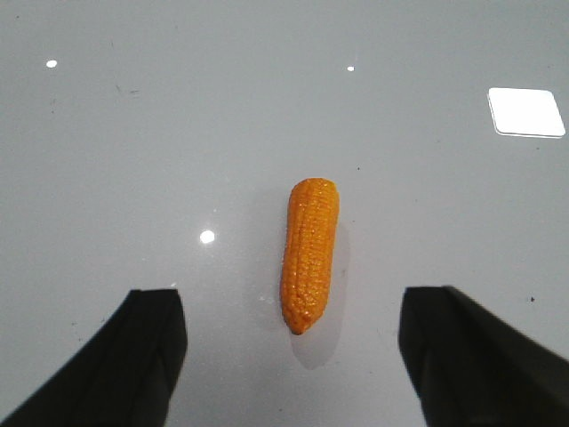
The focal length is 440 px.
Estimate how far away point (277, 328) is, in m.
0.35
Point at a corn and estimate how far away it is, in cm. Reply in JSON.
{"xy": [315, 199], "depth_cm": 36.3}
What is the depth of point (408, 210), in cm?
40.9
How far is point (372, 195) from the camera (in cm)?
42.1
